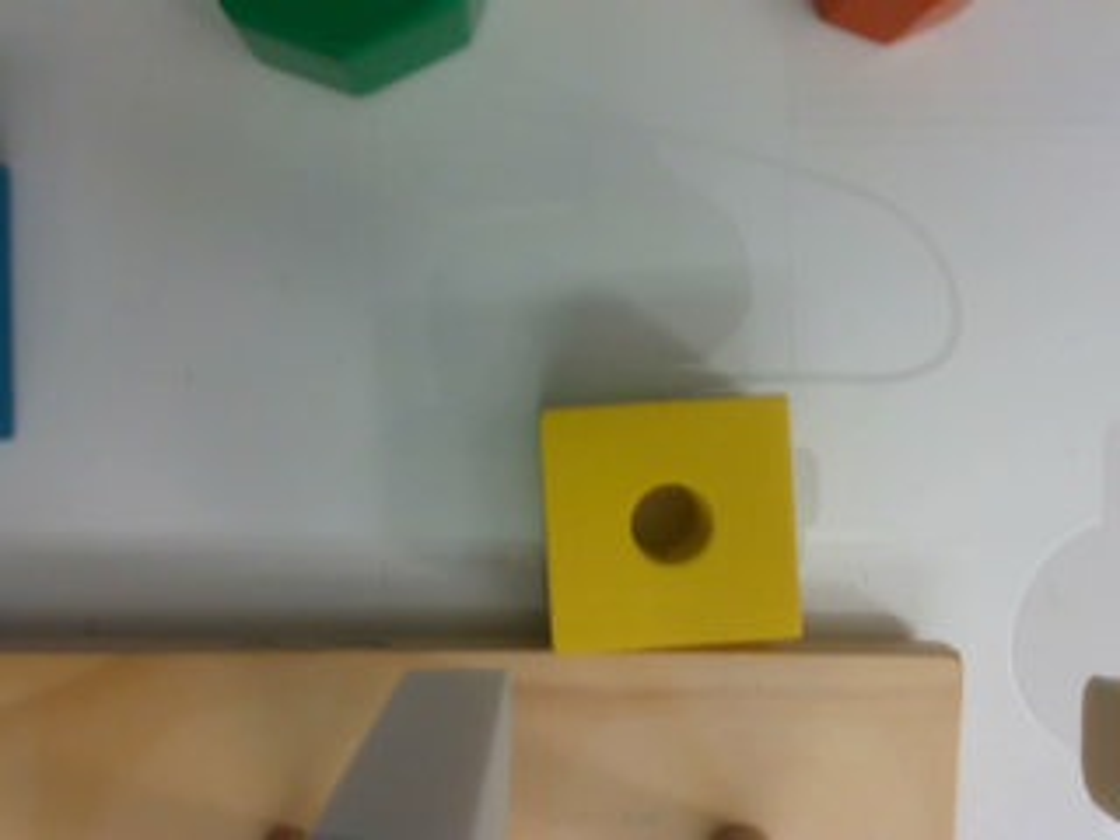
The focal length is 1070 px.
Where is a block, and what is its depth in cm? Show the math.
Location: (666, 495)
Edges: (549, 532), (793, 516)
Apparent size = √((793 - 549)² + (532 - 516)²) = 245 px
Actual size ≈ 4.9 cm
Distance = focal length · actual size / apparent size = 1070 · 4.9 / 245 = 21.4 cm
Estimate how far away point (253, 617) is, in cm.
24.0
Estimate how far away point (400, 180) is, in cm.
23.9
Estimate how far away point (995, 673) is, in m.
0.249
